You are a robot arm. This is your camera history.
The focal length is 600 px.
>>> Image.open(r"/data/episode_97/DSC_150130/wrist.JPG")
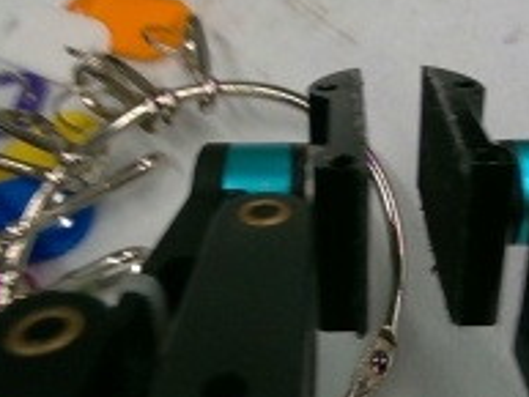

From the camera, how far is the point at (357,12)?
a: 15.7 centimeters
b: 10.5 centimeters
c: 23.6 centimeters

a

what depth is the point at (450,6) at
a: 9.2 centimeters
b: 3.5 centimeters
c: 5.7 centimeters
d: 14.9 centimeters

d

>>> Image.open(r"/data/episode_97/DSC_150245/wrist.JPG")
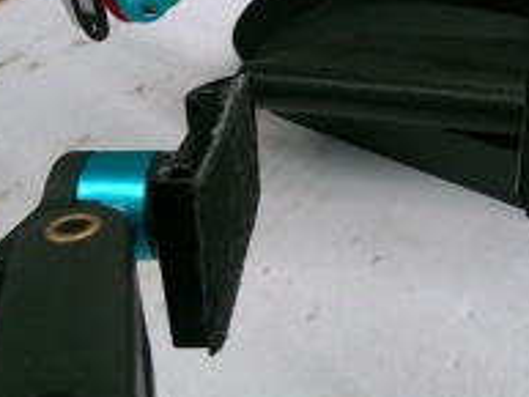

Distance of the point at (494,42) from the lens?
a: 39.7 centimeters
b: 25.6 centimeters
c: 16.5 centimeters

b

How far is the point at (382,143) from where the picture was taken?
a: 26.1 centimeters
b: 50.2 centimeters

a

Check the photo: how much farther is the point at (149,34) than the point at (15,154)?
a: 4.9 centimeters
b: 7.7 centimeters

b

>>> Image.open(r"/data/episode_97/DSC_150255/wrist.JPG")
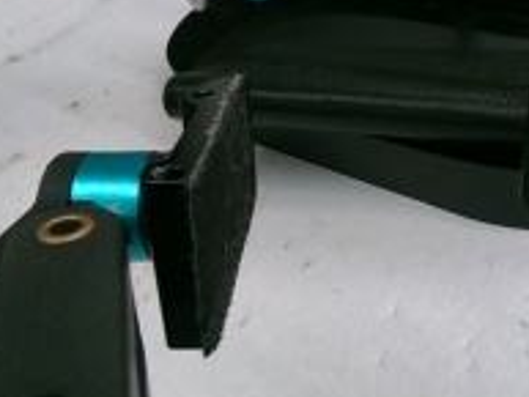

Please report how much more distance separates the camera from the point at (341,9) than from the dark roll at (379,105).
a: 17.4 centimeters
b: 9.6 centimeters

a

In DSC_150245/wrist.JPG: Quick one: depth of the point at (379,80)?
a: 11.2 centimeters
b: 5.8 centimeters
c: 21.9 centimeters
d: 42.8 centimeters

c

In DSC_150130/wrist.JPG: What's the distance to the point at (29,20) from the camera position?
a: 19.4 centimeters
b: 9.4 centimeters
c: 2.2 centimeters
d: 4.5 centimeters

a

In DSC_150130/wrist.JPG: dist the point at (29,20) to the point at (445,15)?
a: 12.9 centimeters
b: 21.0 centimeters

a

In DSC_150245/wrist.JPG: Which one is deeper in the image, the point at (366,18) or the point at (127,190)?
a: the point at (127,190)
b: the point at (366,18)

b

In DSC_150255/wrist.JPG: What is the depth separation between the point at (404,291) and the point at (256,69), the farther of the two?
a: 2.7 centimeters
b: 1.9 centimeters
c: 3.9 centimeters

c

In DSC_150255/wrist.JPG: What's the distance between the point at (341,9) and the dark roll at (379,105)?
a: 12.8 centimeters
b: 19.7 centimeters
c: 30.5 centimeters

b

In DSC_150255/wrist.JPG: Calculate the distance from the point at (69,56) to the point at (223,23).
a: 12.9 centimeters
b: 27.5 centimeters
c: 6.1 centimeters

a

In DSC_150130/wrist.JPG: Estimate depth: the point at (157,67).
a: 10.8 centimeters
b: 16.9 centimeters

b

